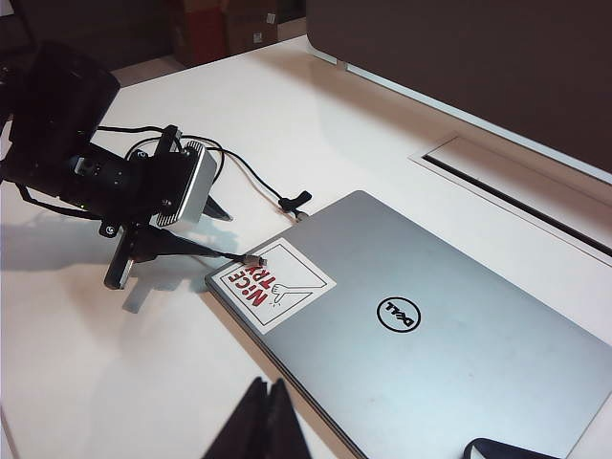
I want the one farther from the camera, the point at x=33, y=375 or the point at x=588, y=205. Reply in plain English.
From the camera's viewpoint, the farther of the point at x=33, y=375 and the point at x=588, y=205 is the point at x=588, y=205.

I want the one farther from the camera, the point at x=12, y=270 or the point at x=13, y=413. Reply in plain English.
From the camera's viewpoint, the farther of the point at x=12, y=270 and the point at x=13, y=413 is the point at x=12, y=270.

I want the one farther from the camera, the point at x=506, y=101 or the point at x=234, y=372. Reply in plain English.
From the camera's viewpoint, the farther of the point at x=506, y=101 and the point at x=234, y=372 is the point at x=506, y=101.

